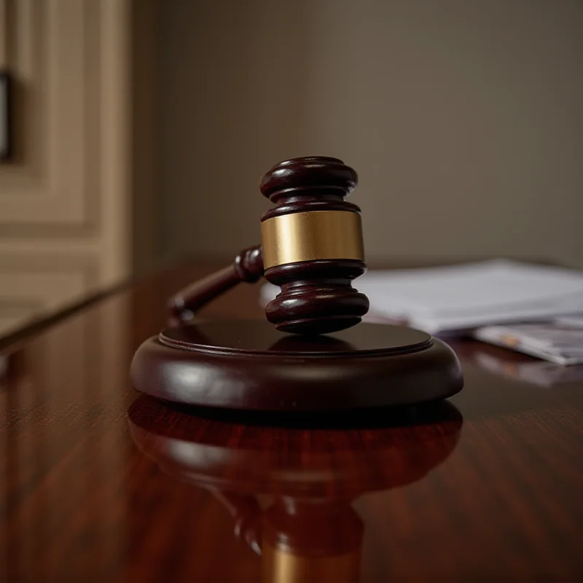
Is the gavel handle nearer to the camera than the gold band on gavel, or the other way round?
the gold band on gavel
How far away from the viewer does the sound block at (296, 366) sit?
46.7 cm
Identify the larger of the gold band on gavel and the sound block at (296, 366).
the sound block
